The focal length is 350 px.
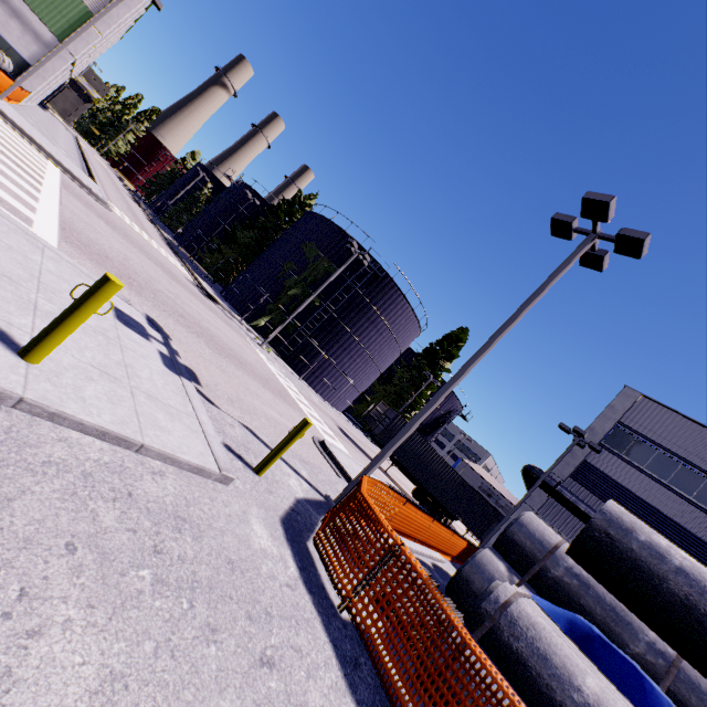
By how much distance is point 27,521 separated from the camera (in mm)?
2500

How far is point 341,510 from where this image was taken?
239 inches

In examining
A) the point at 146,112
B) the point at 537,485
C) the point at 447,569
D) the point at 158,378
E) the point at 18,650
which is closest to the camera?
the point at 18,650

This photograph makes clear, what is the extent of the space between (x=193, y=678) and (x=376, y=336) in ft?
103

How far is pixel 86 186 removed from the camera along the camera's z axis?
18.3m

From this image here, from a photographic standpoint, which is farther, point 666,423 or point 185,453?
point 666,423

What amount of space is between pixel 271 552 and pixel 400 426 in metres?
21.0

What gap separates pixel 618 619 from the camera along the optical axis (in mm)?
9156

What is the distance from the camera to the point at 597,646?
269 inches

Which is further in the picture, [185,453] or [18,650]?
[185,453]

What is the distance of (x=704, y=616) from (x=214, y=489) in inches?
240

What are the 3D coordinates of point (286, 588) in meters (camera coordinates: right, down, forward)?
(-0.83, 2.90, 4.37)

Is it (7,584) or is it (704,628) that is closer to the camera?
(7,584)

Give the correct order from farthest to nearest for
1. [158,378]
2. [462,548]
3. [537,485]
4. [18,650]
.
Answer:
[537,485] > [462,548] > [158,378] > [18,650]

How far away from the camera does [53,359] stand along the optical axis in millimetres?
4004

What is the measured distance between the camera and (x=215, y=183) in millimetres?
61469

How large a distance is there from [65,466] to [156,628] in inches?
62.8

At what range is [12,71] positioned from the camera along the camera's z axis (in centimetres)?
2320

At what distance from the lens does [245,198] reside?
47125 millimetres

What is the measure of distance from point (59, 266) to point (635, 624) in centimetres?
1536

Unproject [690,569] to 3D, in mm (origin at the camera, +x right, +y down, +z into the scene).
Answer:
(4162, 2663, 4359)

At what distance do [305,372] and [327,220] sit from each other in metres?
14.9

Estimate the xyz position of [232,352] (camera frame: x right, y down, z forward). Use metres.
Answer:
(-5.17, -0.02, 15.11)
